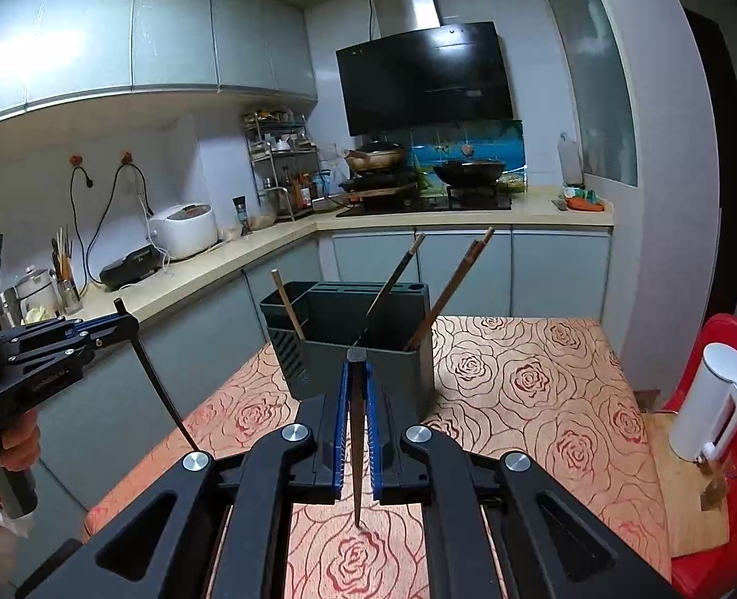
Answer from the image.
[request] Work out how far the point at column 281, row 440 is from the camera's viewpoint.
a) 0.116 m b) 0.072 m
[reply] b
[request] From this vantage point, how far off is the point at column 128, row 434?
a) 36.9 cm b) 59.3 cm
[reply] b
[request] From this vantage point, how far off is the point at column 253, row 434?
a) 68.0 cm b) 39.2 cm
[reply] b
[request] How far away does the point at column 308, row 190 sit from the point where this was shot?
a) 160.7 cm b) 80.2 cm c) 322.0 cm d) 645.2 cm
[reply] a
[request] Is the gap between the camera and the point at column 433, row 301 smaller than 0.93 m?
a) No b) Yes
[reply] a
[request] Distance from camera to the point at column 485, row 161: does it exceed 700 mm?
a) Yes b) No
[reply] a
